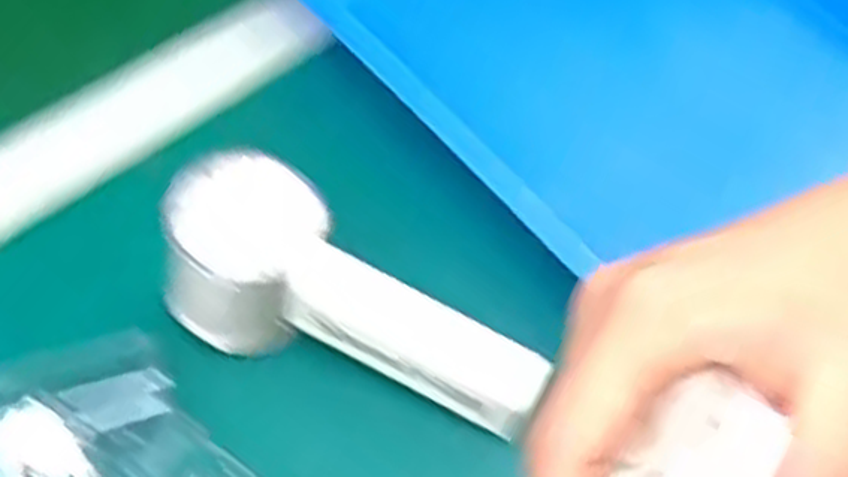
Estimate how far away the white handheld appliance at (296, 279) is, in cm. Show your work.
Opposite edges: (167, 189), (518, 439)
Physical size ≈ 16.2 cm
Apparent size = √((518 − 167)² + (439 − 189)²) = 431 px
Focal length ≈ 1080 px
Distance = focal length × physical size / apparent size = 1080 × 16.2 / 431 = 40.6 cm
